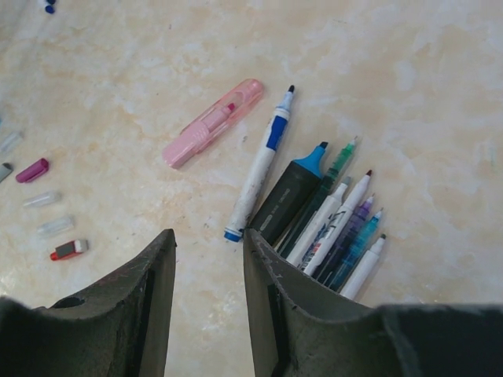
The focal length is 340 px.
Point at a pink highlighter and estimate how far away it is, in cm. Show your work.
Position in the image: (236, 104)
Endpoints: (166, 162), (261, 83)
Size in pixels = sqrt((261 - 166)**2 + (162 - 83)**2) = 124 px
Actual size ~ 10.9 cm
Distance = focal length * actual size / size in pixels = 340 * 10.9 / 124 = 29.9 cm
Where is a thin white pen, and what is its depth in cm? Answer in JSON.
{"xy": [319, 223], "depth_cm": 25.3}
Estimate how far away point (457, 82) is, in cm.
24.8
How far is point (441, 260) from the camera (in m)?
0.23
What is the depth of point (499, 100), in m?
0.24
